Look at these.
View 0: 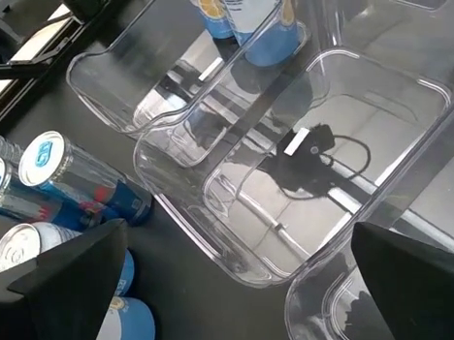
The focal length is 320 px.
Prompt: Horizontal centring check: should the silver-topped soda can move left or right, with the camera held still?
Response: right

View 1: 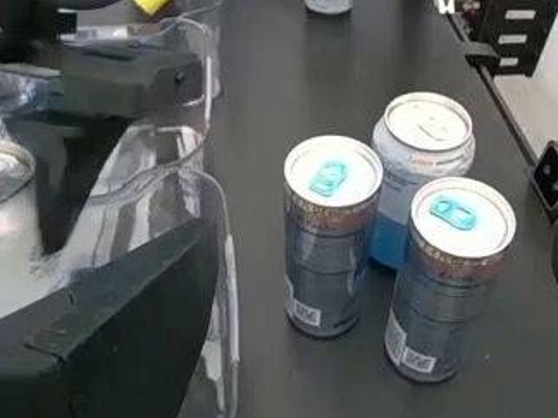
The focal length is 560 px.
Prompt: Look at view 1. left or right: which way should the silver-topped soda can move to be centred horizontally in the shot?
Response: left

